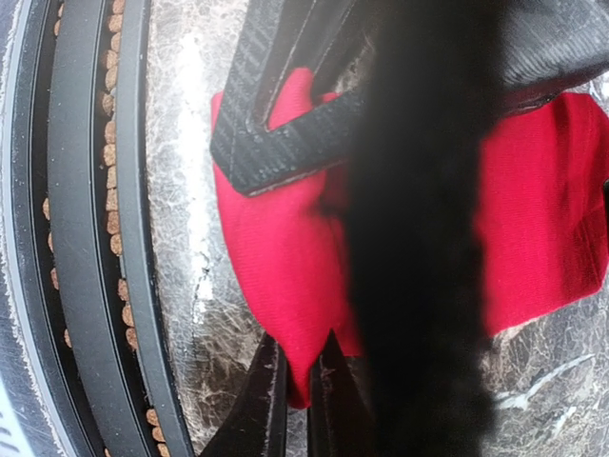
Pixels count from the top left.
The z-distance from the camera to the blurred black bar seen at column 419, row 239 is 9.1 centimetres.
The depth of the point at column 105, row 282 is 9.4 centimetres.
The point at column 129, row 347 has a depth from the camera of 10.2 centimetres.
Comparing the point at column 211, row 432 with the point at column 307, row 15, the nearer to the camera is the point at column 307, row 15.
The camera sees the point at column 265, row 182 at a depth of 6.9 centimetres.
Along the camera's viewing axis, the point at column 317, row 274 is 7.7 centimetres out.
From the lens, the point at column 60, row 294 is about 9.3 centimetres away.
